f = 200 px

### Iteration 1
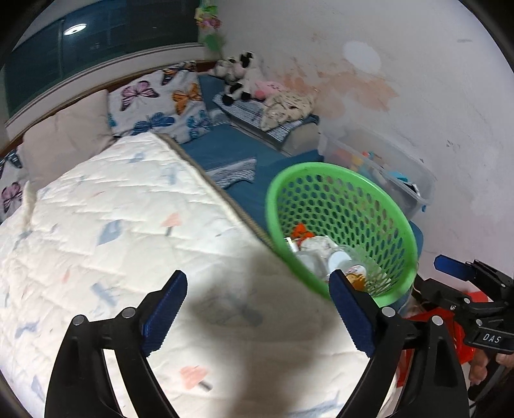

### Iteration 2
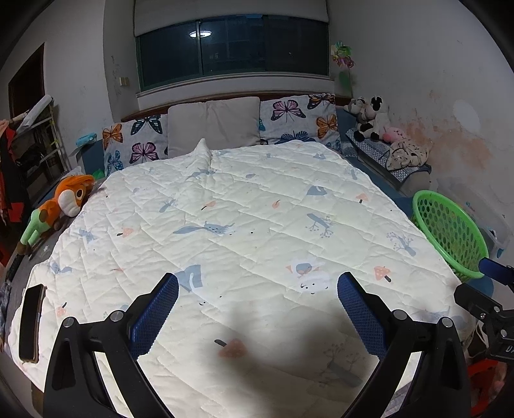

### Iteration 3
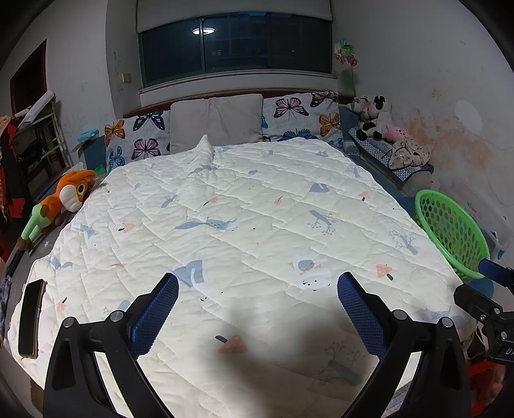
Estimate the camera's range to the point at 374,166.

112.7 cm

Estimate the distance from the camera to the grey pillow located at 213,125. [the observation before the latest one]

105.6 cm

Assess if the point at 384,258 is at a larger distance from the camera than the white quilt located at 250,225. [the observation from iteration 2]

nope

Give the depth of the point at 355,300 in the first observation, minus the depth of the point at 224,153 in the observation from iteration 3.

-47.3 cm

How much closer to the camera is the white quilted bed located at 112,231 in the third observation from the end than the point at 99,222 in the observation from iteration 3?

11.2 cm

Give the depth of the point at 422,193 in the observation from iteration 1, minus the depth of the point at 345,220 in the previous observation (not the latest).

25.2 cm

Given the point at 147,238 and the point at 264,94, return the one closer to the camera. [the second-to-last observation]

the point at 147,238

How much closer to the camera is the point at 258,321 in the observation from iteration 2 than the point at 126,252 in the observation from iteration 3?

8.0 cm

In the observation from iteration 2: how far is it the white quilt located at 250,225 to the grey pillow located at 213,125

96.1 cm

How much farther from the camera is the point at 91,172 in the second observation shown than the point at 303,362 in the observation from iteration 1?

99.2 cm

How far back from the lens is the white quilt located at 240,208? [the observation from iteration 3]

33.9 cm

